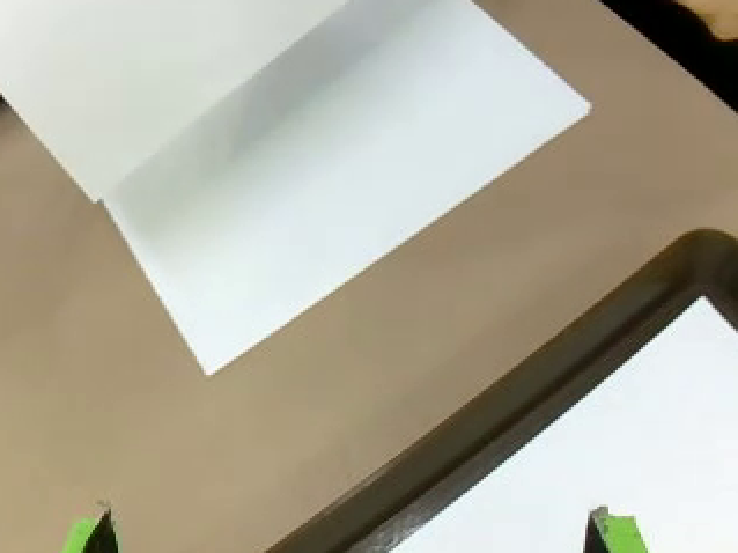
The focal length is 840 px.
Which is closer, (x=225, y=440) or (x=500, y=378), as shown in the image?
(x=500, y=378)

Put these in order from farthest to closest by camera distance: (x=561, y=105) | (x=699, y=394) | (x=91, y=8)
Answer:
(x=561, y=105) > (x=699, y=394) > (x=91, y=8)

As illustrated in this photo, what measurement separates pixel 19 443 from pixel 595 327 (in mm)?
358

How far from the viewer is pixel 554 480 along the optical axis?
0.42 meters

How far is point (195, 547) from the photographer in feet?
1.47

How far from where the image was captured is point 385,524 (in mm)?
430

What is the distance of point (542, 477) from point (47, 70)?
1.089 feet

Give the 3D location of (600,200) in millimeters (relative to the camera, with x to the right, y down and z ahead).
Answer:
(142, -47, 498)

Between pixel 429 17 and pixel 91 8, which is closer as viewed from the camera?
pixel 91 8

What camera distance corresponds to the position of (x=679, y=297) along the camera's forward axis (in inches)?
17.82

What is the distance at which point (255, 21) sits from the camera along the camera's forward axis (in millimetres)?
450

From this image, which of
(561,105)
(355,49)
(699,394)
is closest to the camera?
(699,394)

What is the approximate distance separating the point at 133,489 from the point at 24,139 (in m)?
0.30

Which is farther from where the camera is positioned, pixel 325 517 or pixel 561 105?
pixel 561 105

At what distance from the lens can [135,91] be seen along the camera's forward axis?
1.406ft

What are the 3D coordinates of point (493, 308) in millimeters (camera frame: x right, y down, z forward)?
(72, 19, 479)

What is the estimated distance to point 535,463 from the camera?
0.43 m

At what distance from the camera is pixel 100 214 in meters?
0.56

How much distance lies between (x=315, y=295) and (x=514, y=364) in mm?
133

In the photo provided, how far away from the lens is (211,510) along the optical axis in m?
0.46

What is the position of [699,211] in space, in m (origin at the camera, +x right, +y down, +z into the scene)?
(0.202, -0.040, 0.483)

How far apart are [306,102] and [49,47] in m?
0.21

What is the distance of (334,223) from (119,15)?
189 millimetres
